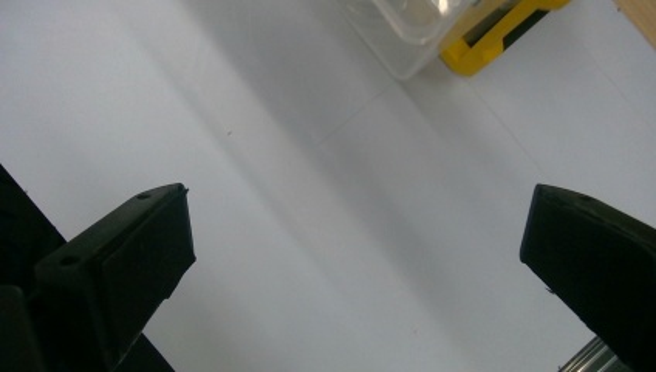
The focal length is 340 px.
In this image, is pixel (615, 143) over 72 cm away from the camera? Answer: No.
What is the direct line distance between pixel (350, 191) and pixel (220, 344) (cm)? No need to be exact. Answer: 17 cm.
Where along the depth axis is pixel (576, 340), counting from the camera (cm)? No need to be exact. Answer: 29 cm.
